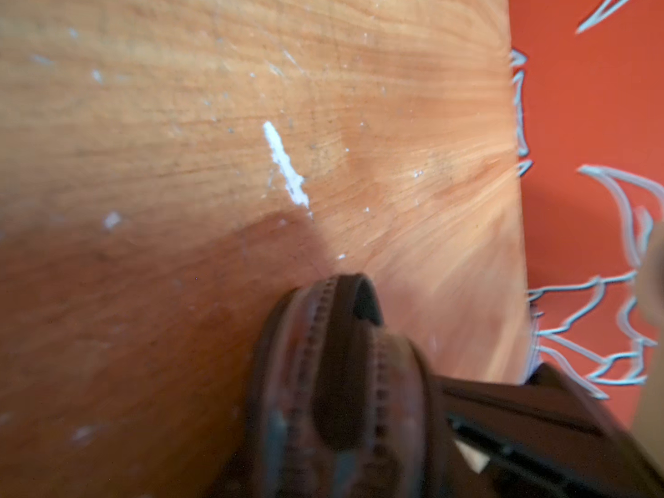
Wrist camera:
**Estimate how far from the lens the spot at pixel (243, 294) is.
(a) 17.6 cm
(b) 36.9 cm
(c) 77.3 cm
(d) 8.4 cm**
(d) 8.4 cm

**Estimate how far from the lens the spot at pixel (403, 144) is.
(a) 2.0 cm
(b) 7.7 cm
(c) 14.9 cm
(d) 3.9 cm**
(c) 14.9 cm

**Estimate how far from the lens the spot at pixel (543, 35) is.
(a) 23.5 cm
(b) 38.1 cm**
(b) 38.1 cm

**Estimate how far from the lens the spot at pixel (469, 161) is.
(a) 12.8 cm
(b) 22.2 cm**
(b) 22.2 cm

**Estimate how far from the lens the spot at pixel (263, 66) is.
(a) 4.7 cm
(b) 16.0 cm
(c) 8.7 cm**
(c) 8.7 cm

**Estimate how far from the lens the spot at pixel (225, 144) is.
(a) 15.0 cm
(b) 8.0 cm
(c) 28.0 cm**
(b) 8.0 cm

